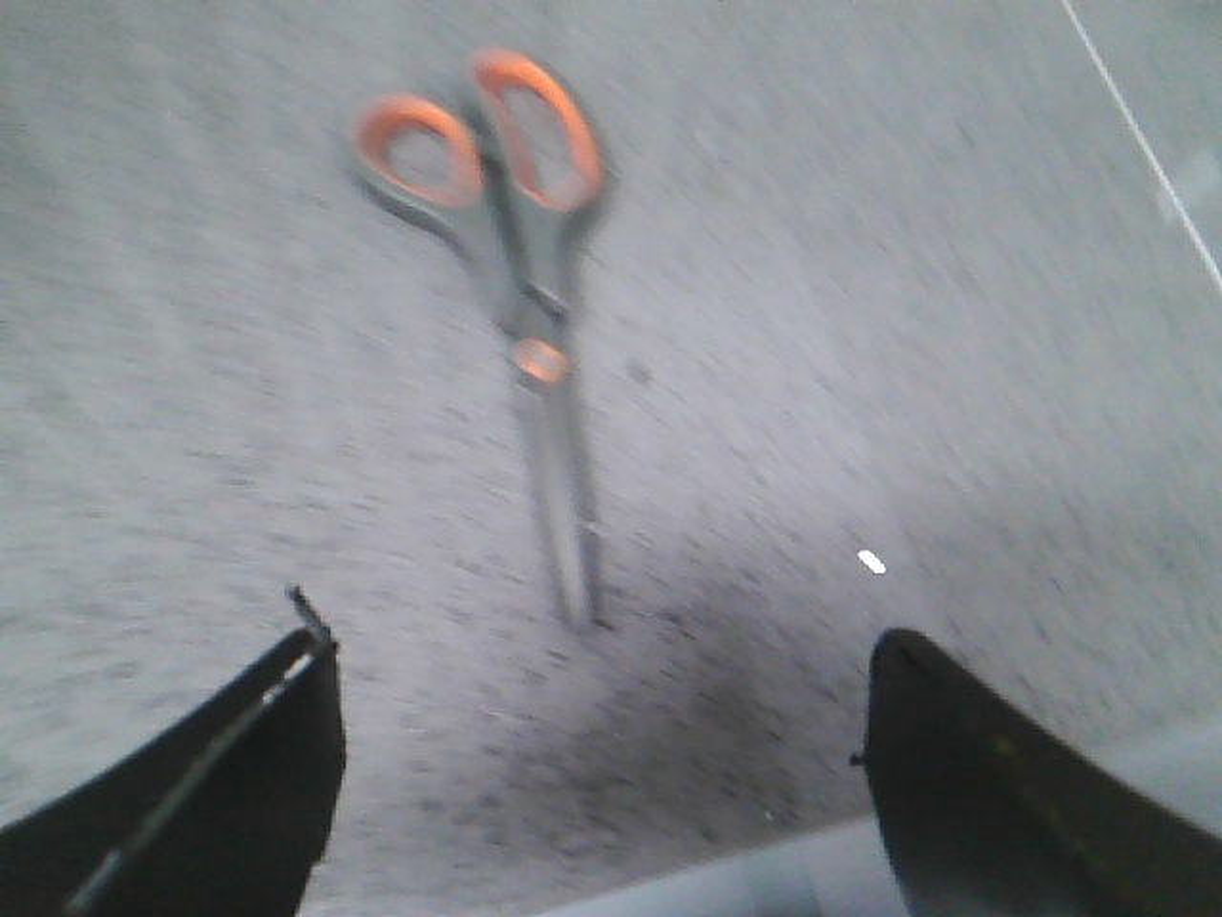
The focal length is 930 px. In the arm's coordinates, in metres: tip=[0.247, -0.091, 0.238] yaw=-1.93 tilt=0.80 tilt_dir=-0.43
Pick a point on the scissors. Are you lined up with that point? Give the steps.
Scissors: pixel (510, 224)
Going straight down, the gripper lands at: (588, 787)
Offset right in the image ~ -0.022 m
Offset up in the image ~ 0.165 m
Image right, in the arm's axes = (cos(yaw), sin(yaw)) = (cos(-1.93), sin(-1.93)) = (-0.352, -0.936)
Image up, in the arm's axes = (-sin(yaw), cos(yaw)) = (0.936, -0.352)
Move = offset right * image right + offset up * image up = -0.022 * (-0.352, -0.936) + 0.165 * (0.936, -0.352) = (0.162, -0.037) m
Goal = tip + move = (0.247, -0.091) + (0.162, -0.037) = (0.409, -0.128) m
Distance to move = sqrt(0.162**2 + (-0.037)**2) = 0.166 m
Lined up (within 0.02 m)? 0.166 >= 0.02, so no
